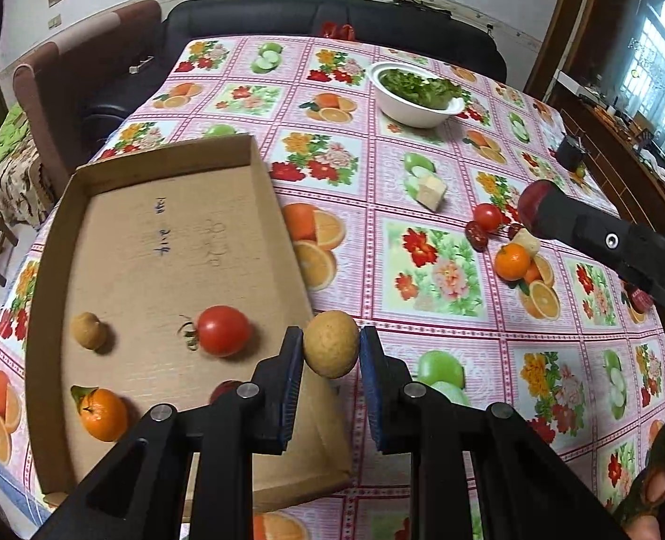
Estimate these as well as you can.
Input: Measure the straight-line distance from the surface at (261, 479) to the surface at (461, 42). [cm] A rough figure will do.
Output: 171 centimetres
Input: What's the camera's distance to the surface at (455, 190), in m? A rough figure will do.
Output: 0.31 metres
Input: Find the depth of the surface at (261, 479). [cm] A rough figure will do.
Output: 14 centimetres
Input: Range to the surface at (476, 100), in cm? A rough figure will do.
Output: 44 centimetres
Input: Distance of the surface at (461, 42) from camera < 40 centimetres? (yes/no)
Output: No
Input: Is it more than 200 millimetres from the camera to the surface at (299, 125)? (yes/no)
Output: Yes
